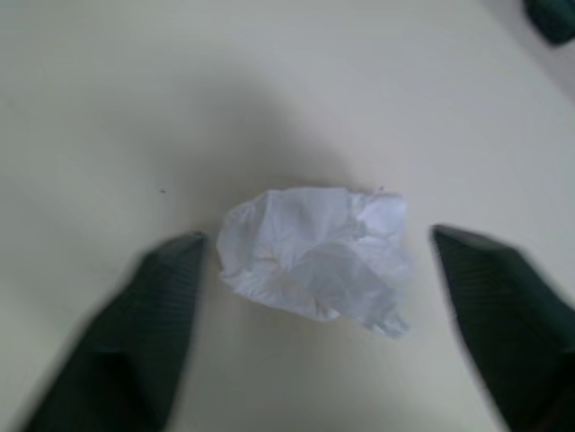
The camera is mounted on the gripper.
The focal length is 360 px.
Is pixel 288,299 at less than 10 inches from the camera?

Yes

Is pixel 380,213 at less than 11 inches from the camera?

Yes

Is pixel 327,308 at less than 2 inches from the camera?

No

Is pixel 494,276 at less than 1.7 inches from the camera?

No

